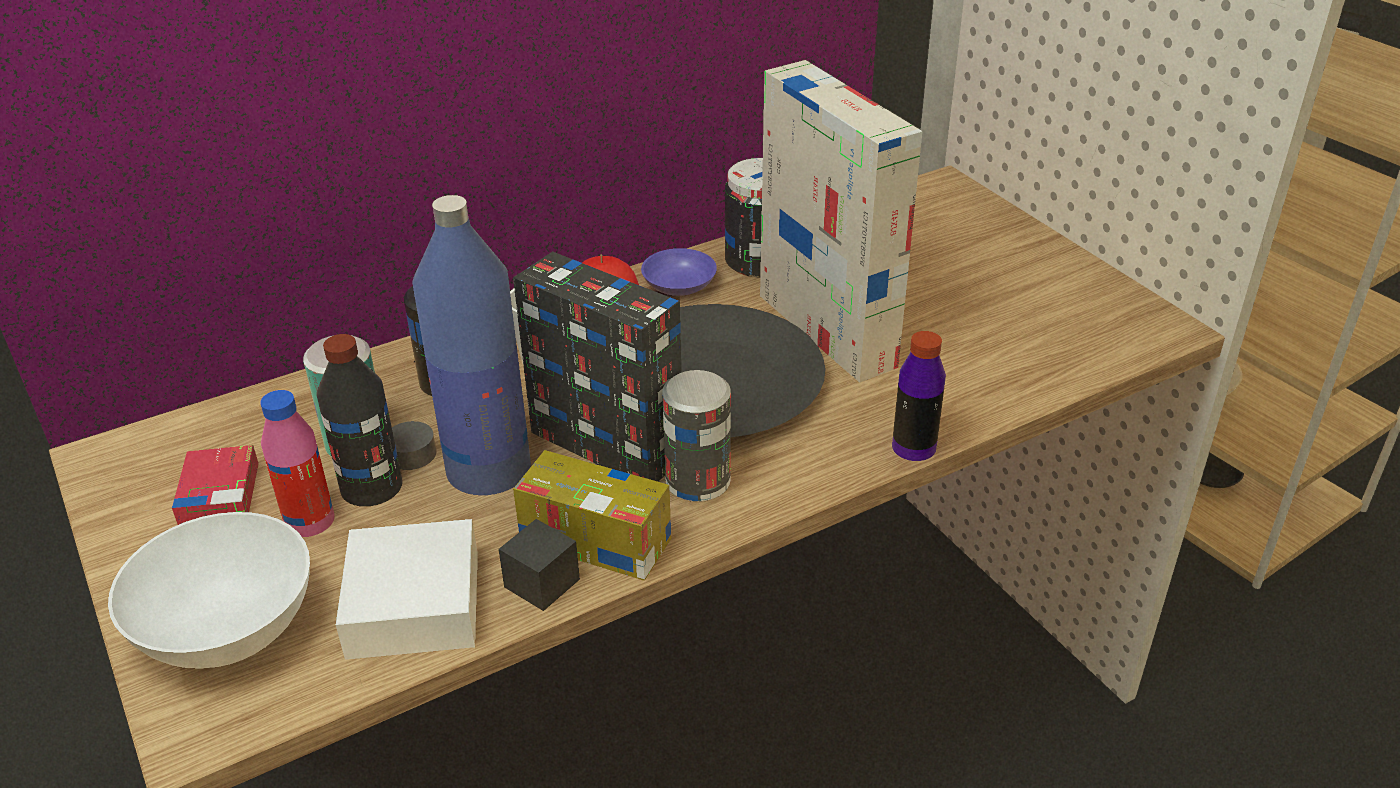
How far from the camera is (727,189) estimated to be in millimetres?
1580

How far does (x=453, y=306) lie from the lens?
1.165m

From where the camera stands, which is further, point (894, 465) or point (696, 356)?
point (696, 356)

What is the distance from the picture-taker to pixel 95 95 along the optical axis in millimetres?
1416

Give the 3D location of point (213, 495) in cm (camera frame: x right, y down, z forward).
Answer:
(-48.0, 10.0, 127.1)

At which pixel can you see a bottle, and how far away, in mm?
(919, 399), 1291 mm

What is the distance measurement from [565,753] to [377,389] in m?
0.809

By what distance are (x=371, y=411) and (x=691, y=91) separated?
2.617ft

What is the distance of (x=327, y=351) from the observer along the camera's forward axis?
1201 mm

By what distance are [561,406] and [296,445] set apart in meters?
0.267

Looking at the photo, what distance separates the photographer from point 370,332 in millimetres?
1760

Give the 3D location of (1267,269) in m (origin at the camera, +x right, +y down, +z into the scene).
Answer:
(0.930, -0.204, 2.111)

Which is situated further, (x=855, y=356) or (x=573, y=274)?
(x=855, y=356)

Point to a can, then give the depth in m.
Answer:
(697,435), 1.236 m

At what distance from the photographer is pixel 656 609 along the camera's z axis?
6.766 ft

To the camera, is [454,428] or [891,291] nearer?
[454,428]

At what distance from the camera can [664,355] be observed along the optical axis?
1239 millimetres

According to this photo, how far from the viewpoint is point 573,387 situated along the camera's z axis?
1296mm

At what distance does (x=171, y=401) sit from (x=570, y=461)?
2.305ft
